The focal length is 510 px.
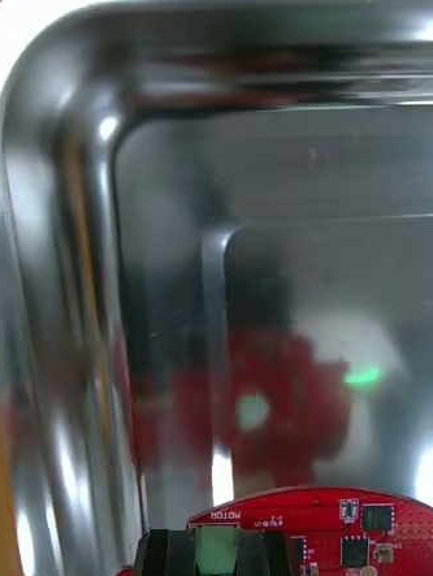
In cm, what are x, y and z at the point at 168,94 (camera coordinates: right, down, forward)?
(-1.2, -4.9, 13.0)

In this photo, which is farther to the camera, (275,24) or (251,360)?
(251,360)

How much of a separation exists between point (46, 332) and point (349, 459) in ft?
0.331

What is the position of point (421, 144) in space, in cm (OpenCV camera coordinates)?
(5.6, -3.9, 13.9)

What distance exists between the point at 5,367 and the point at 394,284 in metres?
0.106

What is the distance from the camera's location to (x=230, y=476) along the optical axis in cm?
15.8

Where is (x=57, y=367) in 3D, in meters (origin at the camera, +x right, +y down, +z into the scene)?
(-0.040, 0.020, 0.129)

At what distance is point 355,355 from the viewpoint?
152 mm

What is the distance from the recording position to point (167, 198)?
0.138m

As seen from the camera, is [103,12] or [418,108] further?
[418,108]

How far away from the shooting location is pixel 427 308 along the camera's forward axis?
0.492 ft

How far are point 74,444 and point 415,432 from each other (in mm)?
104

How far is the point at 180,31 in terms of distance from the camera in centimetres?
10.9

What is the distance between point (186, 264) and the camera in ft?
0.467

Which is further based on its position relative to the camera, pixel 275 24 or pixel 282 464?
pixel 282 464

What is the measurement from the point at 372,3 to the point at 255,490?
0.136 m

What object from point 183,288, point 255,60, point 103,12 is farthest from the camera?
point 183,288

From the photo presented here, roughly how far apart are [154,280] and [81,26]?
64 mm

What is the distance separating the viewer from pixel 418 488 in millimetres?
164

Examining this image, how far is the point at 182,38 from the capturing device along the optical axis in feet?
0.366

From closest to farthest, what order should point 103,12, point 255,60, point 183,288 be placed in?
1. point 103,12
2. point 255,60
3. point 183,288

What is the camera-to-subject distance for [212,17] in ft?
0.342

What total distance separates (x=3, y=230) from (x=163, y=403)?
69 millimetres
